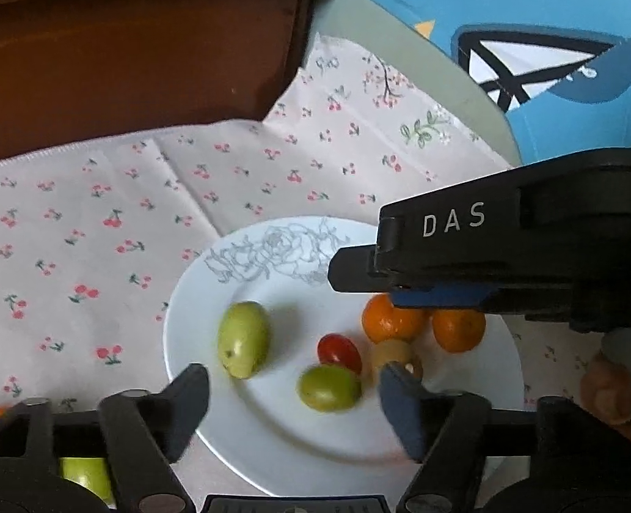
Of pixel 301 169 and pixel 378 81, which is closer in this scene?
pixel 378 81

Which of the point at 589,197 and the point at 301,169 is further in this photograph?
the point at 301,169

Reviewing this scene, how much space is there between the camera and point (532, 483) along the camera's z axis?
6.2cm

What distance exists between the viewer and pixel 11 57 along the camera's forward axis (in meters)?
0.258

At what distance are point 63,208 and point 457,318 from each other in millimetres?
274

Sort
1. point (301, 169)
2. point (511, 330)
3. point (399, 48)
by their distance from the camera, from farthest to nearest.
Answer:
point (301, 169)
point (399, 48)
point (511, 330)

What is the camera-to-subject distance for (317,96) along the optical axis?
0.406 meters

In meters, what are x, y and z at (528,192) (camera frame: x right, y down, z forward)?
(0.046, -0.014, 0.091)

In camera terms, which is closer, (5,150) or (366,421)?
(366,421)

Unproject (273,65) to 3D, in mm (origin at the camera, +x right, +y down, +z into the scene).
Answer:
(-39, -184, 411)

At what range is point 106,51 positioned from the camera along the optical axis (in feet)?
1.003

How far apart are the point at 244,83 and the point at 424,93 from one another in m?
0.175

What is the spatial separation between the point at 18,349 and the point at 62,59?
0.722 ft

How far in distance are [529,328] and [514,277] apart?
8.59 inches

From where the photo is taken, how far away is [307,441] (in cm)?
20.6

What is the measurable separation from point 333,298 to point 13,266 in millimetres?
207

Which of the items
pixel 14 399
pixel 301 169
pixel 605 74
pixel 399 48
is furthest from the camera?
pixel 301 169

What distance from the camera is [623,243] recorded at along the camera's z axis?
0.078 m

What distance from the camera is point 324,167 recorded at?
1.310 feet

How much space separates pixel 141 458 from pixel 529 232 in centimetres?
8.9

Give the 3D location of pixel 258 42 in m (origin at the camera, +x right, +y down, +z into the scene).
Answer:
(-0.051, -0.196, 0.383)

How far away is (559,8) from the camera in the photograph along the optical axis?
0.225 m

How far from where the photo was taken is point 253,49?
38.7cm
